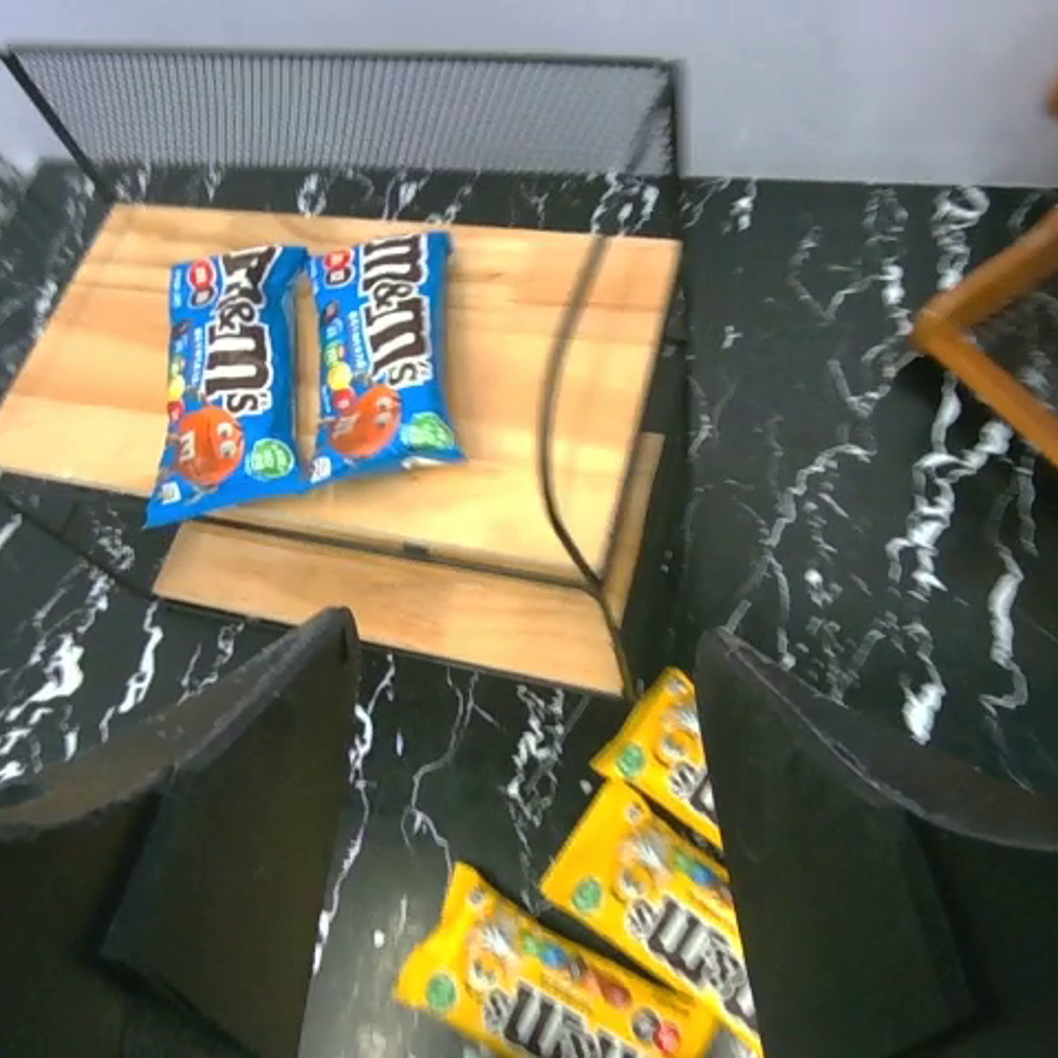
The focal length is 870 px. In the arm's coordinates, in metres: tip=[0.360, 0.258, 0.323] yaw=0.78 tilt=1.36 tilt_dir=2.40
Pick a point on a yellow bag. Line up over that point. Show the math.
Yellow bag: at (657, 750)
Going straight down, the gripper lands at: (651, 862)
Offset right in the image ≈ 0.007 m
Offset up in the image ≈ 0.050 m
Image right, in the arm's axes = (cos(yaw), sin(yaw)) = (cos(0.78), sin(0.78)) = (0.711, 0.703)
Image up, in the arm's axes = (-sin(yaw), cos(yaw)) = (-0.703, 0.711)
Move = offset right × image right + offset up × image up = 0.007 × (0.711, 0.703) + 0.050 × (-0.703, 0.711) = (-0.030, 0.040) m
Goal = tip + move = (0.360, 0.258) + (-0.030, 0.040) = (0.330, 0.298) m
Distance to move = √((-0.030)² + 0.040²) = 0.050 m
Lined up before the move (within 0.02 m)? 0.050 ≥ 0.02, so no
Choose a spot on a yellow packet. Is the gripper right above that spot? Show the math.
Yellow packet: at (514, 986)
Going straight down, the gripper lands at: (651, 862)
Offset right in the image ≈ -0.065 m
Offset up in the image ≈ -0.051 m
Image right, in the arm's axes = (cos(yaw), sin(yaw)) = (cos(0.78), sin(0.78)) = (0.711, 0.703)
Image up, in the arm's axes = (-sin(yaw), cos(yaw)) = (-0.703, 0.711)
Move = offset right × image right + offset up × image up = -0.065 × (0.711, 0.703) + (-0.051) × (-0.703, 0.711) = (-0.010, -0.082) m
Goal = tip + move = (0.360, 0.258) + (-0.010, -0.082) = (0.350, 0.176) m
Distance to move = √((-0.010)² + (-0.082)²) = 0.083 m
Lined up (within 0.02 m)? 0.083 ≥ 0.02, so no
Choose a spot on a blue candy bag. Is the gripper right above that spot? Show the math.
Blue candy bag: at (232, 446)
Going straight down, the gripper lands at: (651, 862)
Offset right in the image ≈ -0.135 m
Offset up in the image ≈ 0.132 m
Image right, in the arm's axes = (cos(yaw), sin(yaw)) = (cos(0.78), sin(0.78)) = (0.711, 0.703)
Image up, in the arm's axes = (-sin(yaw), cos(yaw)) = (-0.703, 0.711)
Move = offset right × image right + offset up × image up = -0.135 × (0.711, 0.703) + 0.132 × (-0.703, 0.711) = (-0.189, -0.001) m
Goal = tip + move = (0.360, 0.258) + (-0.189, -0.001) = (0.171, 0.257) m
Distance to move = √((-0.189)² + (-0.001)²) = 0.189 m
Lined up (within 0.02 m)? 0.189 ≥ 0.02, so no
